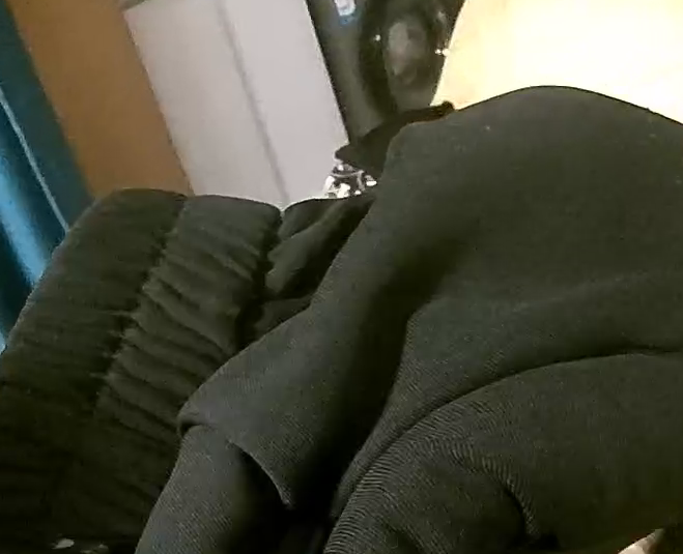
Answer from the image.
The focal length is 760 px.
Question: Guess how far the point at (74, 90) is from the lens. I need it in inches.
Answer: around 54.4 inches

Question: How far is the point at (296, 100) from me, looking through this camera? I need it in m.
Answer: around 1.881 meters

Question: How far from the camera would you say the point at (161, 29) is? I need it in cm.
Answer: around 162.3 centimeters

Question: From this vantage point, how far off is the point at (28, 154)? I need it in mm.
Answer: around 1254 millimeters

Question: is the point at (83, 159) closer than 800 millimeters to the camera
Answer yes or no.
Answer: no

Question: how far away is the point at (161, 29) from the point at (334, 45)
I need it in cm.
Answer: around 45.7 centimeters

